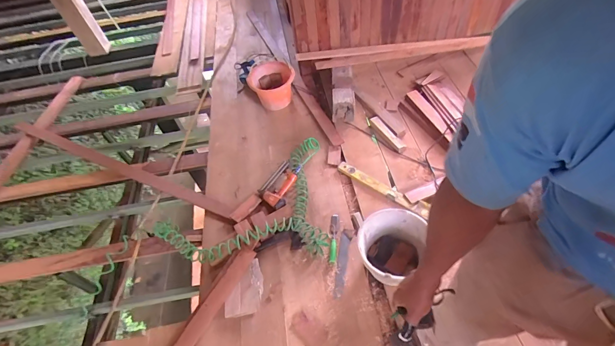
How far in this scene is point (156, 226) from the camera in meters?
1.462

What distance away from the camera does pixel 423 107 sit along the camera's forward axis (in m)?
1.654

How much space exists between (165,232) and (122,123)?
756 millimetres

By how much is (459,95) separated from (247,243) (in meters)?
1.327

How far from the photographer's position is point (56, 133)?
168.5 centimetres

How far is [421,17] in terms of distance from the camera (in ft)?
6.053

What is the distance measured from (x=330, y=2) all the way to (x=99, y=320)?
1843mm

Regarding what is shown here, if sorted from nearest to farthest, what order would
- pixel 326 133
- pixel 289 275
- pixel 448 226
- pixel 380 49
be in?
pixel 448 226, pixel 289 275, pixel 326 133, pixel 380 49

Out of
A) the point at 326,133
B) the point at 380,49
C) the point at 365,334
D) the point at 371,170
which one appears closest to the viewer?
the point at 365,334

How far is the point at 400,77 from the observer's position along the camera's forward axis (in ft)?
6.252

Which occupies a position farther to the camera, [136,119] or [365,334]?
[136,119]

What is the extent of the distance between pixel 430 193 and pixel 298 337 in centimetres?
82.0

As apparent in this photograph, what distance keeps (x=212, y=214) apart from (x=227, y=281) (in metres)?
0.348

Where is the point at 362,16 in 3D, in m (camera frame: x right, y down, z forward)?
(0.310, -0.881, 1.781)

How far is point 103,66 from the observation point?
6.748ft

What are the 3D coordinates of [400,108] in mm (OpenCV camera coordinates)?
(506, -351, 1720)

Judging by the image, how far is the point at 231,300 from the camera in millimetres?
1191

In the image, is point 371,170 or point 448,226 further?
point 371,170

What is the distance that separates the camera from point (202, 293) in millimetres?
1323

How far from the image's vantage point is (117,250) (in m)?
1.415

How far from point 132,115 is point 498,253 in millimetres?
1852

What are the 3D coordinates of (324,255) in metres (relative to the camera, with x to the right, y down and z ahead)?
(0.070, 0.348, 1.333)

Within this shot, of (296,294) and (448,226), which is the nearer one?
(448,226)
